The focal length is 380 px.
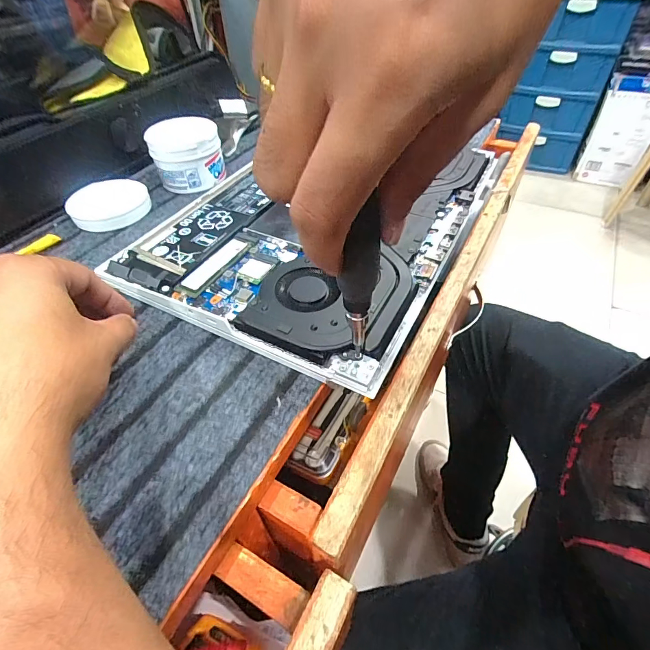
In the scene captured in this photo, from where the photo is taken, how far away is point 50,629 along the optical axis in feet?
0.335

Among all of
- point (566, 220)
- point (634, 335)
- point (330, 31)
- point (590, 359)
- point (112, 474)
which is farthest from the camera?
point (566, 220)

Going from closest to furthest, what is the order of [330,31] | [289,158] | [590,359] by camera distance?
[330,31] < [289,158] < [590,359]

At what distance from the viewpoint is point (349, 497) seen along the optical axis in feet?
0.677

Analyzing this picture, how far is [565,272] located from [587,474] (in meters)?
1.853

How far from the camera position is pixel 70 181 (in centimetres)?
40.6

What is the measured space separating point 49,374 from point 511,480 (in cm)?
92.6

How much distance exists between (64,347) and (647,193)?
244.0 centimetres

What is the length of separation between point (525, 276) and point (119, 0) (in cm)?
185.9

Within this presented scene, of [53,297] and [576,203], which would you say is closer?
[53,297]

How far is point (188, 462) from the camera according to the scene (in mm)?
218

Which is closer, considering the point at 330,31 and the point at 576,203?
the point at 330,31

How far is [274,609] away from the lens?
0.190 meters

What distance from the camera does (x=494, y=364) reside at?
0.561 metres

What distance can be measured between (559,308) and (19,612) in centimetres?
214.8

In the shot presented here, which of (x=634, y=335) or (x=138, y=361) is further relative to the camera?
(x=634, y=335)

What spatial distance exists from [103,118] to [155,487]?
1.309 ft

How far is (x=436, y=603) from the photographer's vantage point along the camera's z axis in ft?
1.282

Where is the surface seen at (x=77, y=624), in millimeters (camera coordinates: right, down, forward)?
(-69, 83, 106)

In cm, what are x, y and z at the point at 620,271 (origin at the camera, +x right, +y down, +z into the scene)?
(116.0, -21.1, 149.5)

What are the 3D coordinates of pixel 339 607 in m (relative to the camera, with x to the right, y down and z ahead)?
(0.006, 0.128, 0.172)

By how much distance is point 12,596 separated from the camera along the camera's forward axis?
10.2 cm

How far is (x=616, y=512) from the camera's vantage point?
264mm
